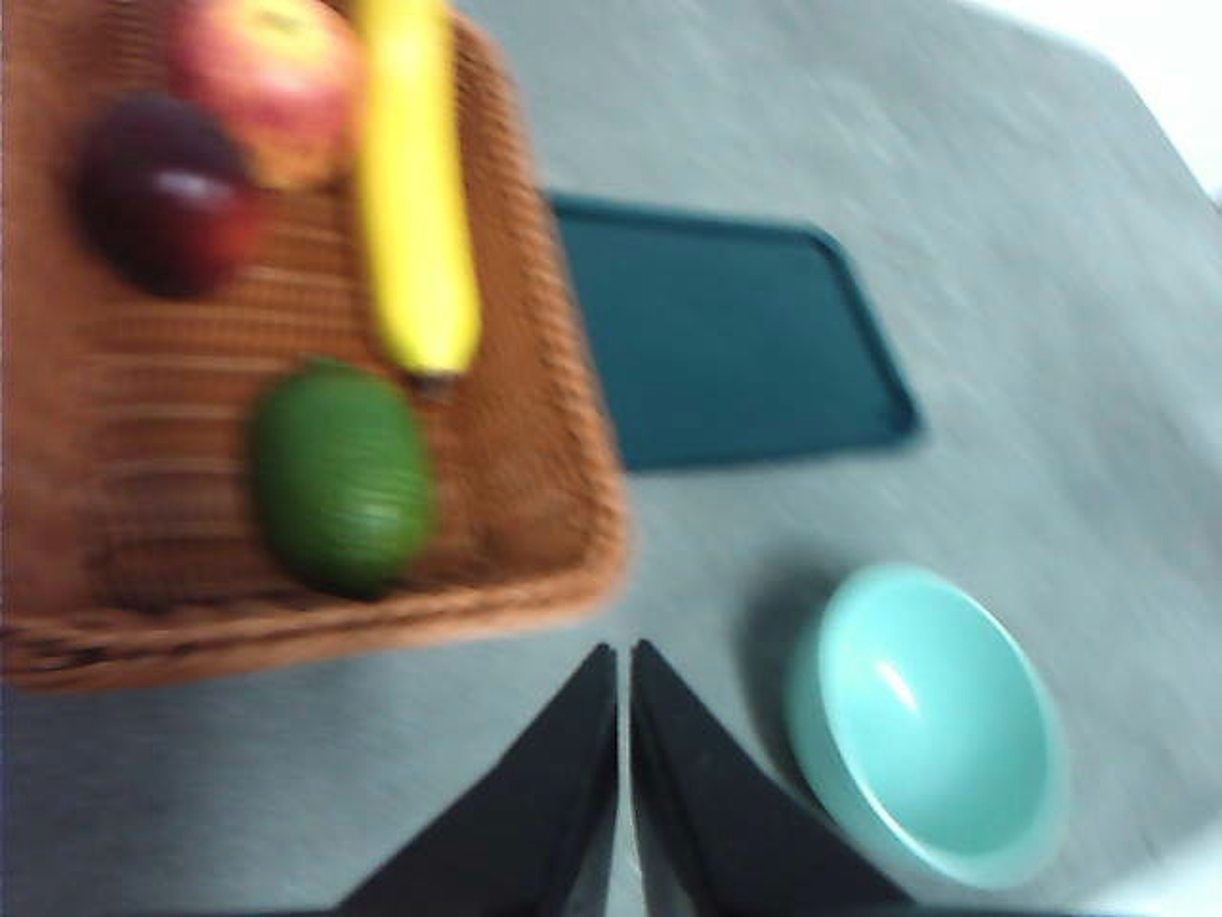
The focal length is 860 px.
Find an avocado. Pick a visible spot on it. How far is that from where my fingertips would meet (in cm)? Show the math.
Where the fingertips would meet: pixel (632, 668), depth ≈ 12.3 cm
Avocado: pixel (344, 476), depth ≈ 27.1 cm
Ahead = object depth - fingertip depth = 27.1 - 12.3 = 14.8 cm
Right of the fingertips ≈ -8.8 cm
Down from the fingertips ≈ -2.4 cm
Distance = √(ahead² + right² + down²) = √(14.8² + (-8.8)² + (-2.4)²) = 17.4 cm
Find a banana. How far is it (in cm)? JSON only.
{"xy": [419, 190], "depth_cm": 35.3}
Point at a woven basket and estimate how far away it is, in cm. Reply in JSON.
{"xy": [552, 572], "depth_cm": 29.6}
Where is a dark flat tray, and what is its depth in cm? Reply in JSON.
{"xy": [715, 337], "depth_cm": 47.5}
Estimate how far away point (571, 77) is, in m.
0.527
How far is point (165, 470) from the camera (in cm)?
29.9
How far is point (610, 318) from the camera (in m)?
0.443
